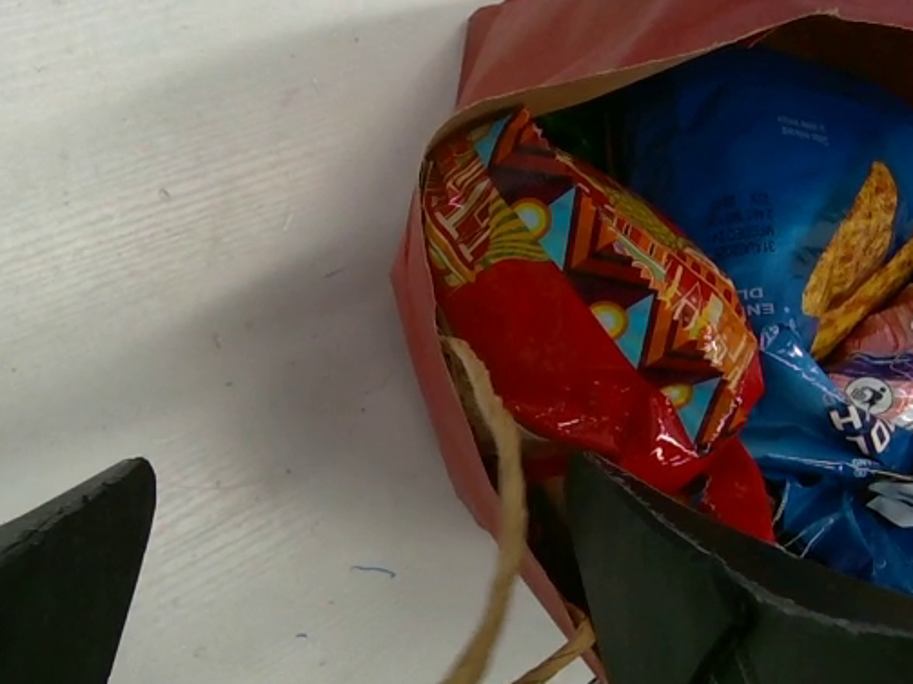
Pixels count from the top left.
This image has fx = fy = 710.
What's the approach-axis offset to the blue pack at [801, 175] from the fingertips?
8.9 cm
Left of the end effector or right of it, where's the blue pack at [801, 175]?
right
